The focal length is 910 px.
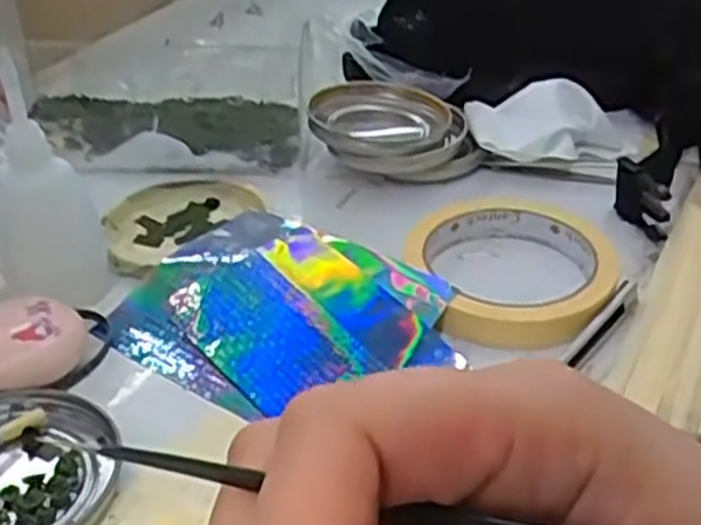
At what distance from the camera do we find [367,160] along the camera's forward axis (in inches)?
19.27

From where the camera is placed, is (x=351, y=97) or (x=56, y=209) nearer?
(x=56, y=209)

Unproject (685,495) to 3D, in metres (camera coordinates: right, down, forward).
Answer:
(0.055, 0.038, 0.145)

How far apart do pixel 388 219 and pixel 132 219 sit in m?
0.137

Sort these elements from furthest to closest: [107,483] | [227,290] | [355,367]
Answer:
[227,290] > [355,367] > [107,483]

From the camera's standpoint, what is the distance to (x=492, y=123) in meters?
0.505

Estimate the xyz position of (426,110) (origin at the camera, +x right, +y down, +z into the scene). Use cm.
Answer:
(4.4, -8.9, 52.5)

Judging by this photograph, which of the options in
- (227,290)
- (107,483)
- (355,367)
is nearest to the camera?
(107,483)

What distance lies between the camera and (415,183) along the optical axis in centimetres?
50.3

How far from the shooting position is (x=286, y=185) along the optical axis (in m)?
0.505

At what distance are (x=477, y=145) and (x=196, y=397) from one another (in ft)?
0.743

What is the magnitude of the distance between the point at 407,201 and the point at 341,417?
15.01 inches

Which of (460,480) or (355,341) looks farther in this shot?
(355,341)

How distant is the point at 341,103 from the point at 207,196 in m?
0.109

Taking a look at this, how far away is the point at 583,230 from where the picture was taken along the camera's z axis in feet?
1.408

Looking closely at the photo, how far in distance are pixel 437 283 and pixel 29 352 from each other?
0.168m

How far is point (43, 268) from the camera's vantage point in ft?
1.301

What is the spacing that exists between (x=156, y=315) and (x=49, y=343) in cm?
5.2

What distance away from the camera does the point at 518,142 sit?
49.9cm

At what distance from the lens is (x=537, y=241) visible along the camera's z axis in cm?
44.6

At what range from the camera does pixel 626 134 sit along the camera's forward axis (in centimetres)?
54.0

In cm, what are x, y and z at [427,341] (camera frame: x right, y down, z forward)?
(3.1, 3.2, 36.7)

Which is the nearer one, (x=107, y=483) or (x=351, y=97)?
(x=107, y=483)
